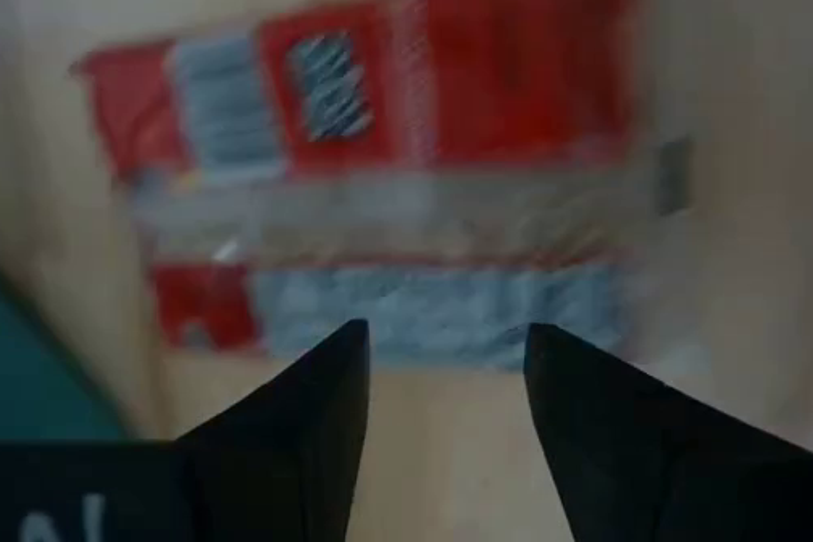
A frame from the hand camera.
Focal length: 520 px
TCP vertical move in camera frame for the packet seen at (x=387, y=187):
Up
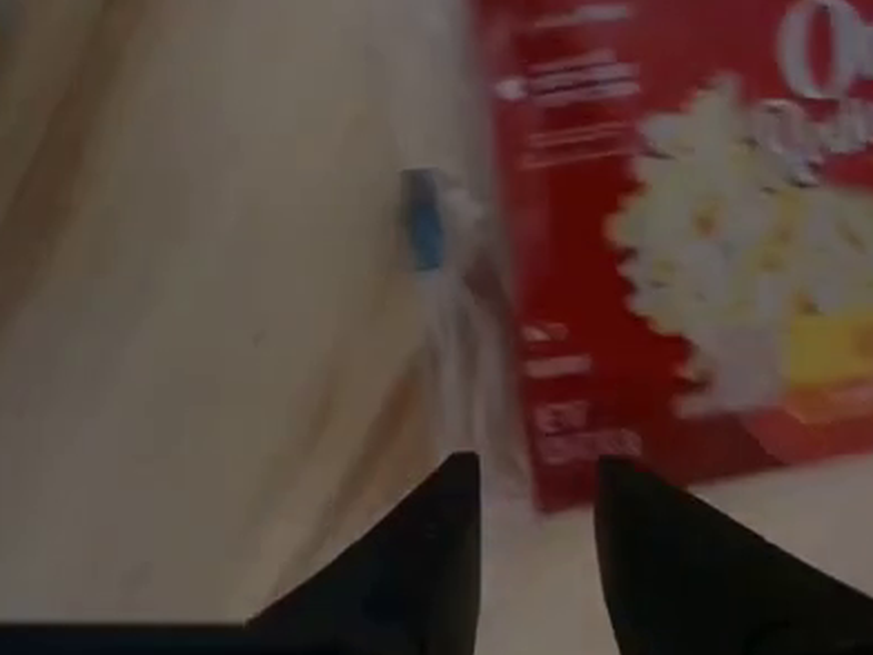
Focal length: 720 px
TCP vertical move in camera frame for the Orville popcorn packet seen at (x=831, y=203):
Up
